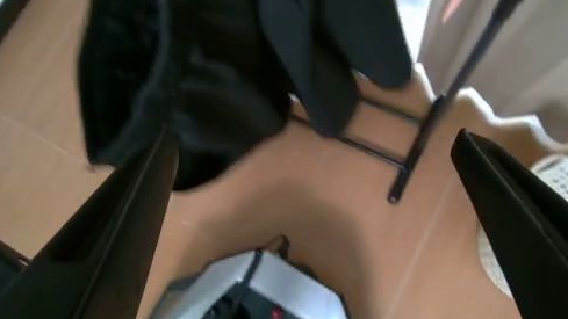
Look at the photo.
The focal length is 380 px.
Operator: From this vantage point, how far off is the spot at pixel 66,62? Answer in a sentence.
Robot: It's about 1.57 metres away.
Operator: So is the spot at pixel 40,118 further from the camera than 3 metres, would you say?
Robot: No
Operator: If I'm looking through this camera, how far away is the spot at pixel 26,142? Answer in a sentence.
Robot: That's 1.50 metres.
